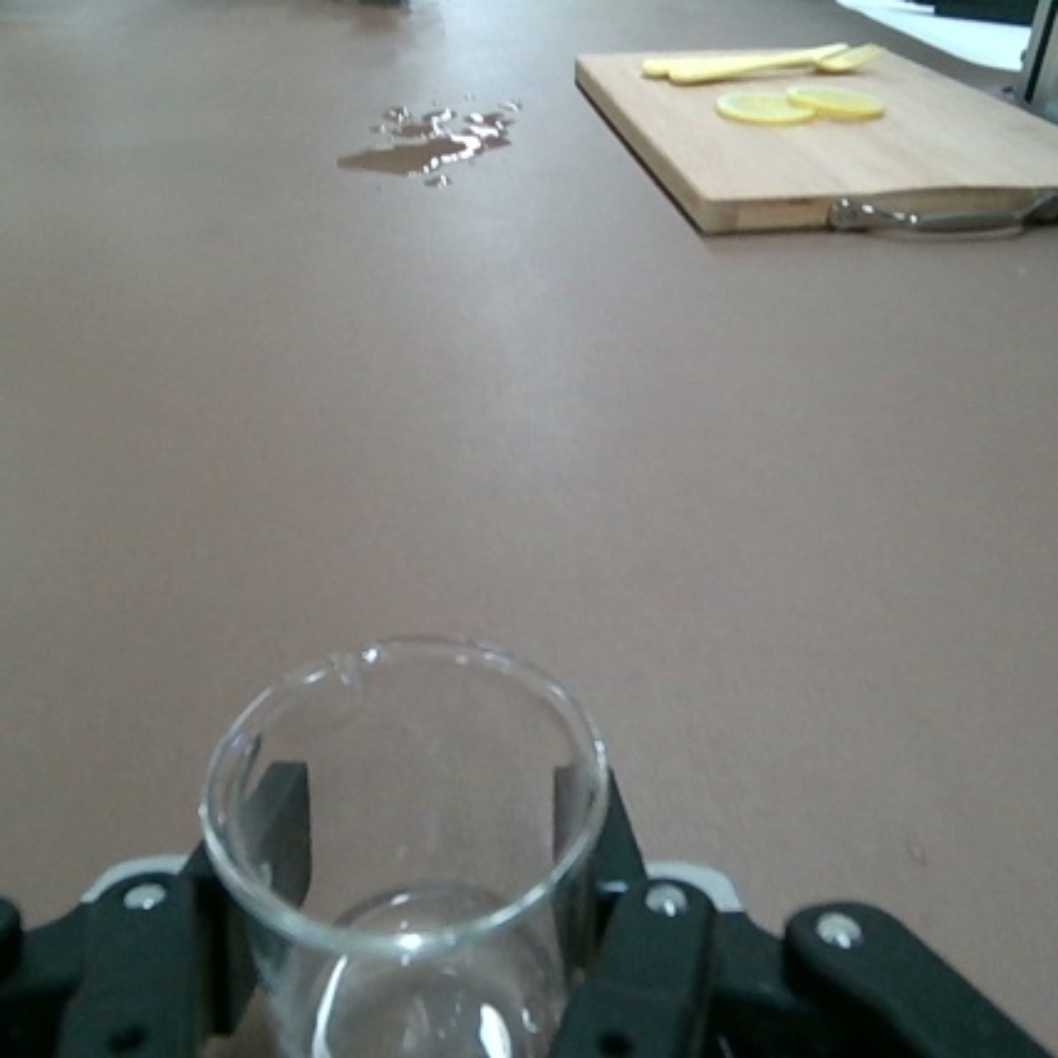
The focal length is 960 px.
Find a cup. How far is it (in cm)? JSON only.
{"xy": [407, 821], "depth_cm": 15.2}
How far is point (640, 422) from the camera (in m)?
0.31
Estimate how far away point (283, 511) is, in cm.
27.0
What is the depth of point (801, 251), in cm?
43.0
